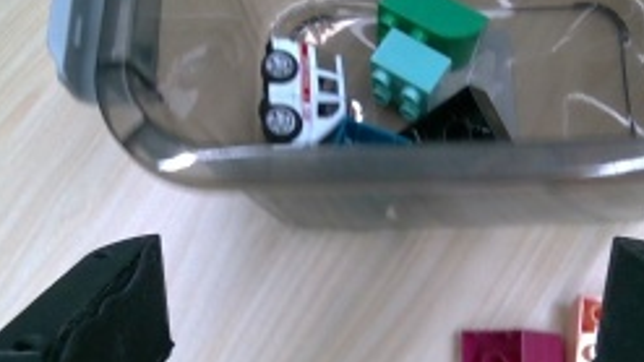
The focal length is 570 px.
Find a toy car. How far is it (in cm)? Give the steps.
Position in the image: (301, 113)
Edges: (265, 90), (346, 94)
Apparent span = sqrt((346 - 265)**2 + (94 - 90)**2) = 81 px
Real span ~ 3.6 cm
Depth = focal length * real span / apparent span = 570 * 3.6 / 81 = 25.3 cm
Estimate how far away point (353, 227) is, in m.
0.267
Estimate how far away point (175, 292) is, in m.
0.275
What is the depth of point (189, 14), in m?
0.202
